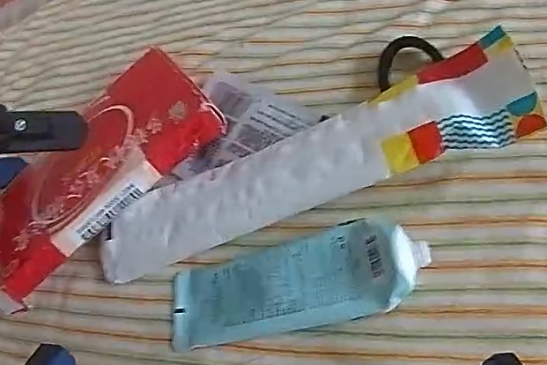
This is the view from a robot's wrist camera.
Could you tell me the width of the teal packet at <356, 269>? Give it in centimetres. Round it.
That'd be about 3 centimetres.

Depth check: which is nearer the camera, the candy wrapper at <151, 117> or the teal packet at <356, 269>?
It's the teal packet.

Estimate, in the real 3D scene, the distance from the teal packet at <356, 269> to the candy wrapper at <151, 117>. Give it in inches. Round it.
Just about 5 inches.

